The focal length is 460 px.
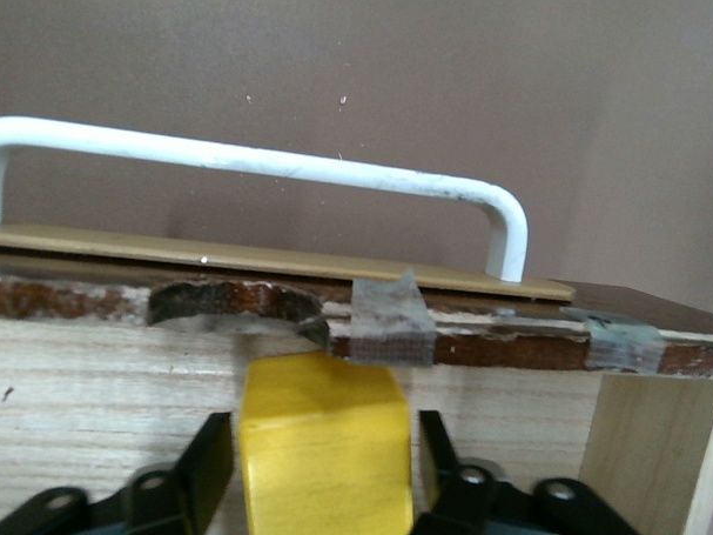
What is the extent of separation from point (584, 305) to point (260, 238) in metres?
0.19

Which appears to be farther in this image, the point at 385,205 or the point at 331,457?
the point at 385,205

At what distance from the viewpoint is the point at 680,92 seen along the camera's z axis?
29.7 cm

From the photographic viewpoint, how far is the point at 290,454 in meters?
0.12

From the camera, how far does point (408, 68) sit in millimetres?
267

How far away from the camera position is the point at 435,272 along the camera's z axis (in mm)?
145

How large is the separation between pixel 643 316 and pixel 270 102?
21.5cm

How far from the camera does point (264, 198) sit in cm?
27.3

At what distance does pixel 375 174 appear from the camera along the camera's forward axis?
5.17 inches

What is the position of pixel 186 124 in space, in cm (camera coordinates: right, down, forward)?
(-9.7, -8.1, 25.6)

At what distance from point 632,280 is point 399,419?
0.905 ft

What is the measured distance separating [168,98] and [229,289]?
18.8 cm

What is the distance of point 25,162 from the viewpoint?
0.811ft

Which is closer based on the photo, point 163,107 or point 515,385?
point 515,385

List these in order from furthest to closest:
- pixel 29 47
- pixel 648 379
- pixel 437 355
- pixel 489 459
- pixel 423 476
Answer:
pixel 29 47, pixel 489 459, pixel 648 379, pixel 423 476, pixel 437 355

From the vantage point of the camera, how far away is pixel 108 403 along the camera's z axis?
0.16 m

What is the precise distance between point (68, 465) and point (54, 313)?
0.11 meters

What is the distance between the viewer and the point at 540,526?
0.330 ft

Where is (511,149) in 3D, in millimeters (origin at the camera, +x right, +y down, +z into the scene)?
(99, -75, 289)

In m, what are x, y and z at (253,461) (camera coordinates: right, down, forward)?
(-0.027, 0.051, 0.121)

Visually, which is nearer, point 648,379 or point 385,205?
point 648,379

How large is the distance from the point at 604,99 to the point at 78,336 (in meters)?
0.32

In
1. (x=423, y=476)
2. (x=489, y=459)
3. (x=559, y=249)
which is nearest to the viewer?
(x=423, y=476)
